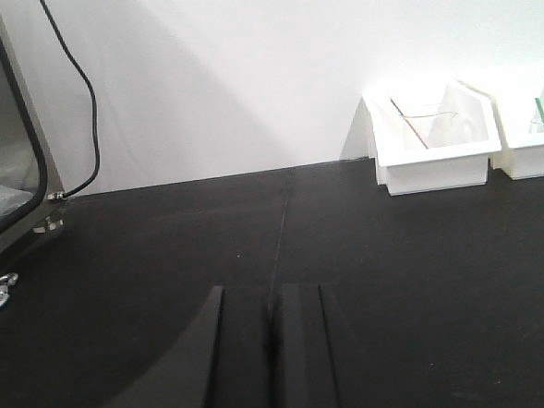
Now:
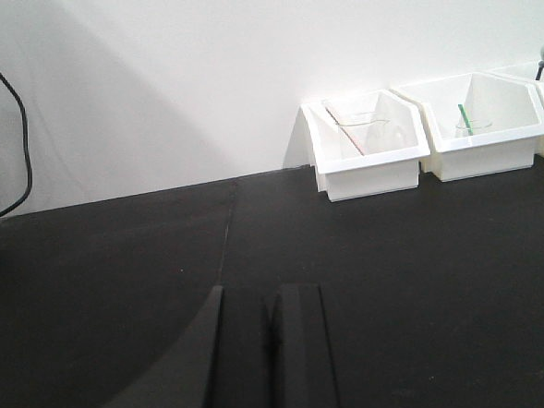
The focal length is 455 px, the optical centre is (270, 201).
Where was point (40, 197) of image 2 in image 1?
[106, 178]
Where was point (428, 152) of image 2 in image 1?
[498, 148]
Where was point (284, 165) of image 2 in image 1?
[342, 156]
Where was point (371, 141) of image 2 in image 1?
[437, 134]
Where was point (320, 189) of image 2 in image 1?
[379, 182]
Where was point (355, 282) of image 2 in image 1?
[415, 278]
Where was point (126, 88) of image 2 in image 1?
[190, 75]
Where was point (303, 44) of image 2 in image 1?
[368, 33]
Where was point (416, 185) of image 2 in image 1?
[483, 181]
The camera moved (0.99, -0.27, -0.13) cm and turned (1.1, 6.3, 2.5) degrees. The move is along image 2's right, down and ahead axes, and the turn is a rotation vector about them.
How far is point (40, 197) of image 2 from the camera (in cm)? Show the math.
Same point in image 1: (106, 178)
Lens distortion: small
Without the rotation = (106, 178) rotated by (-1.1, -6.3, -2.5) degrees = (46, 195)
Shift in x = 46 - 40 = 6 px, too small to triangulate
Estimated depth ≈ 87.9 cm
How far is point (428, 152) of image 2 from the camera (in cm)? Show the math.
Same point in image 1: (498, 148)
Lens distortion: small
Without the rotation = (498, 148) rotated by (-1.1, -6.3, -2.5) degrees = (436, 151)
Shift in x = 436 - 428 = 8 px, too small to triangulate
Estimated depth ≈ 61.5 cm
